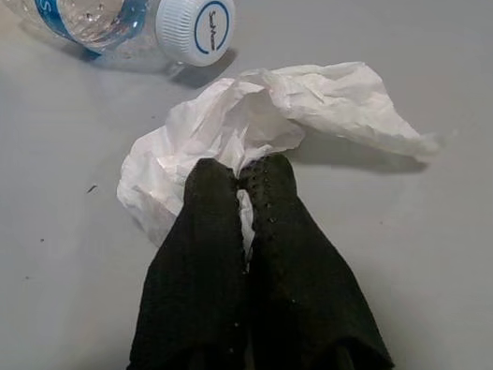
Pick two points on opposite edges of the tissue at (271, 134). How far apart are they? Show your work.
True size ≈ 8.5 cm
Edges: (118, 186), (388, 96)
Size in pixels = sqrt((388 - 118)^2 + (186 - 96)^2) = 285 px
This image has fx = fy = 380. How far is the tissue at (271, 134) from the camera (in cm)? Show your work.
Depth = focal length * true size / size in pixels = 380 * 8.5 / 285 = 11.3 cm
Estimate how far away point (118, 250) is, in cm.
11.9
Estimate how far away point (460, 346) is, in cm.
8.3
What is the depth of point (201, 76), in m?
0.180
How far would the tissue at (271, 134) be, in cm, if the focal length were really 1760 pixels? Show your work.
Depth = focal length * true size / size in pixels = 1760 * 8.5 / 285 = 52.5 cm
